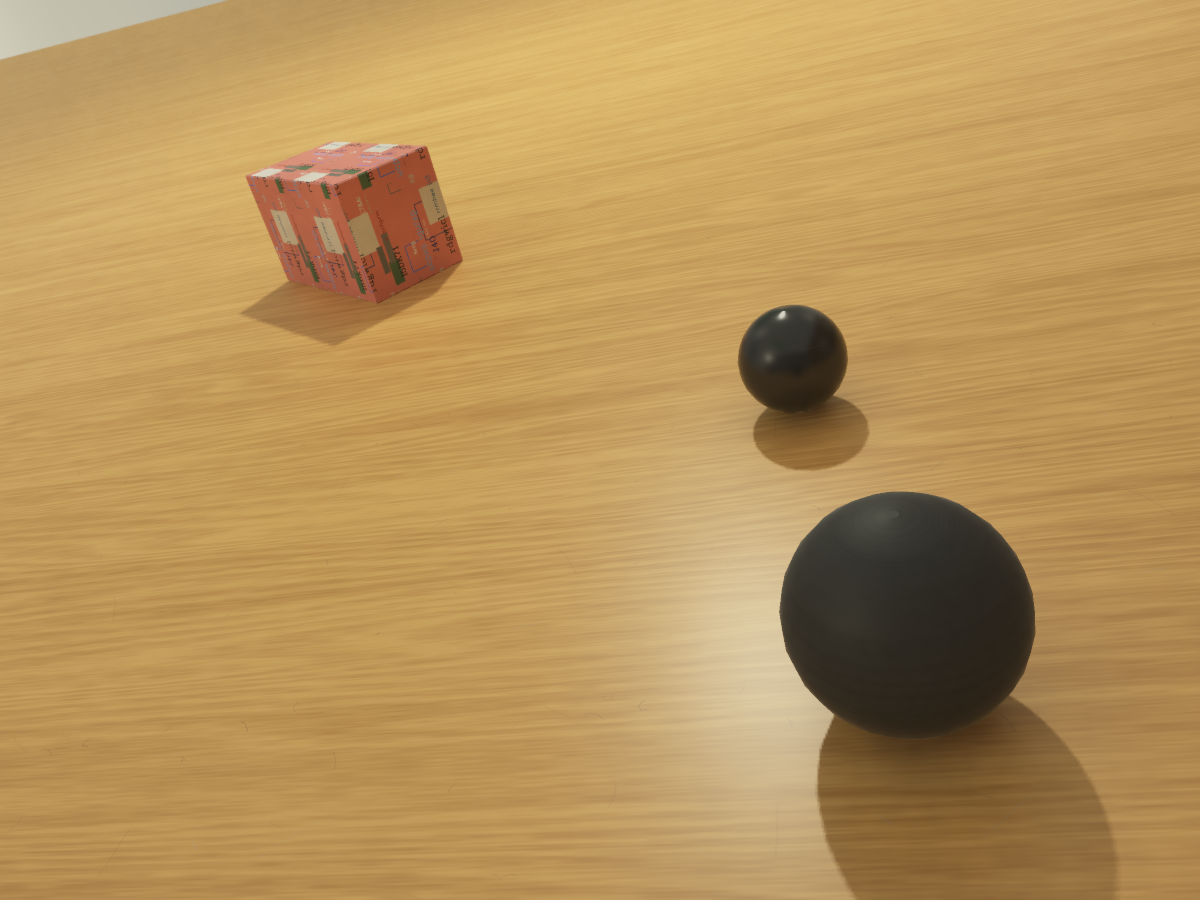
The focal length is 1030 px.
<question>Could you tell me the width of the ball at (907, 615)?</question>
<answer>54 mm</answer>
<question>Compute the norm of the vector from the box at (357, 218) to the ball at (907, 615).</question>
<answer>450 mm</answer>
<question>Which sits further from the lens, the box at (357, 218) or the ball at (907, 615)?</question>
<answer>the box</answer>
